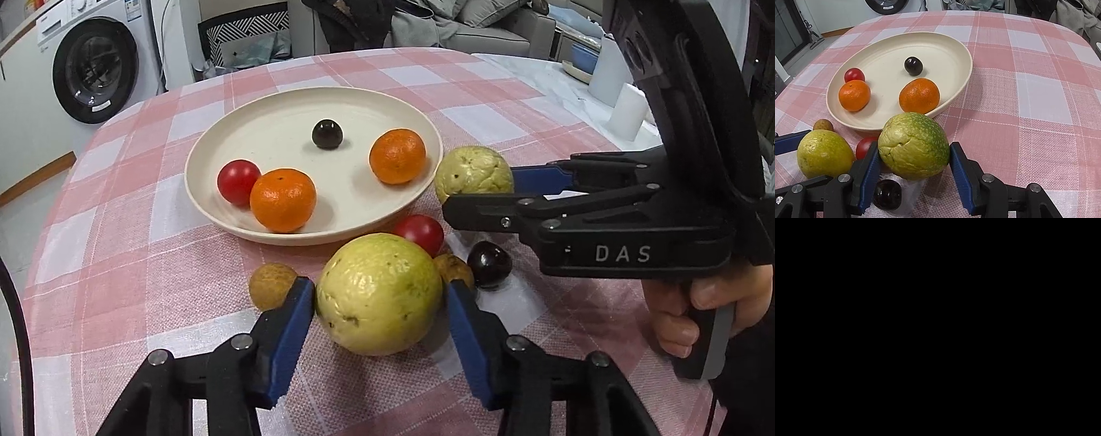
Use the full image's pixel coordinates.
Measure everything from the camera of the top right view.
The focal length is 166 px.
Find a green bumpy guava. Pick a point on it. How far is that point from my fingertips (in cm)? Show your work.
Where the fingertips would meet: pixel (916, 151), depth ≈ 12.9 cm
Green bumpy guava: pixel (914, 146), depth ≈ 9.6 cm
Ahead = object depth - fingertip depth = 9.6 - 12.9 = -3.3 cm
Right of the fingertips ≈ -0.1 cm
Down from the fingertips ≈ -1.3 cm
Distance = √(ahead² + right² + down²) = √((-3.3)² + (-0.1)² + (-1.3)²) = 3.5 cm
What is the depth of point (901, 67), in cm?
24.0
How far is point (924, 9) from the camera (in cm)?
120.0
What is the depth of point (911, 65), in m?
0.21
